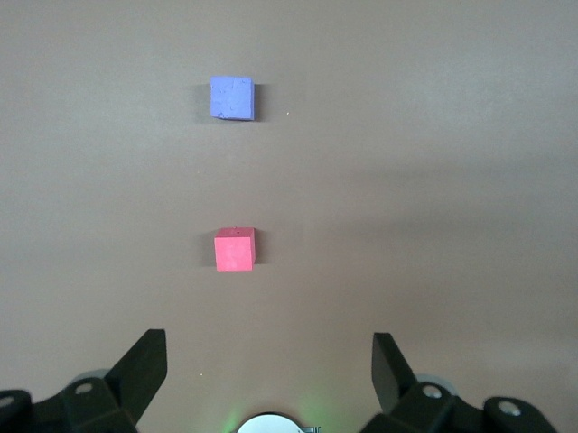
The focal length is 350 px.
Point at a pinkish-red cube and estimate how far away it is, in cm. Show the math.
Position in the image: (233, 241)
Edges: (234, 227), (234, 271)
Size in pixels = 271 - 227 = 44 px
Actual size ~ 7.6 cm
Distance from the camera = focal length * actual size / size in pixels = 350 * 7.6 / 44 = 60.5 cm
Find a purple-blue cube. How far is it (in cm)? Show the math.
Position in the image: (231, 92)
Edges: (210, 97), (253, 97)
Size in pixels = 253 - 210 = 43 px
Actual size ~ 6.4 cm
Distance from the camera = focal length * actual size / size in pixels = 350 * 6.4 / 43 = 52.1 cm
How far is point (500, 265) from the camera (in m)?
0.655
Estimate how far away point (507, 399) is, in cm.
10.0
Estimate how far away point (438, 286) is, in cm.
66.3
